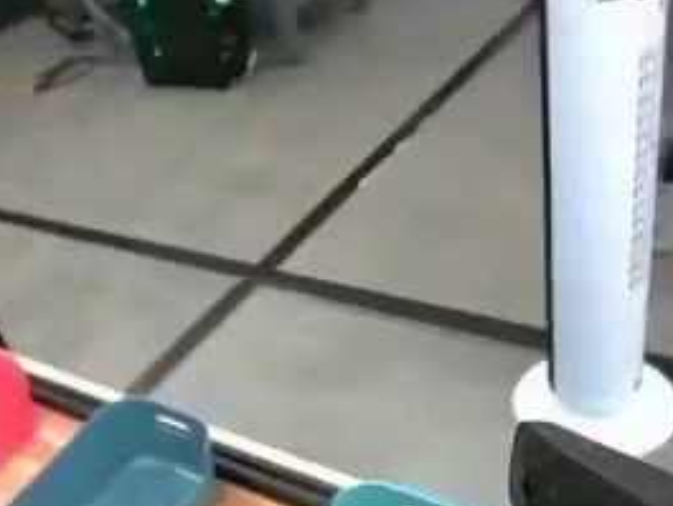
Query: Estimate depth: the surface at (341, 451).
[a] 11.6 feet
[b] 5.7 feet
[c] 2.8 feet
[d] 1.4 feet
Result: b
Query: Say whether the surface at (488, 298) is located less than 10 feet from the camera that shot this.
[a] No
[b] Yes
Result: b
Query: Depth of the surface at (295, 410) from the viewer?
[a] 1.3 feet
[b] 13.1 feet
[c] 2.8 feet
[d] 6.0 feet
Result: d
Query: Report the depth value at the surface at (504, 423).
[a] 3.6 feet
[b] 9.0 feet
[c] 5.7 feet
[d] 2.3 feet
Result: c
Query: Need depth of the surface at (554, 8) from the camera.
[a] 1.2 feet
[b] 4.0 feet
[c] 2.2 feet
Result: b
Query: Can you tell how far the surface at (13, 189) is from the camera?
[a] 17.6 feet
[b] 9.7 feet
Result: b
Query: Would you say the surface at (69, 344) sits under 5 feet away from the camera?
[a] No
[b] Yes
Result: a
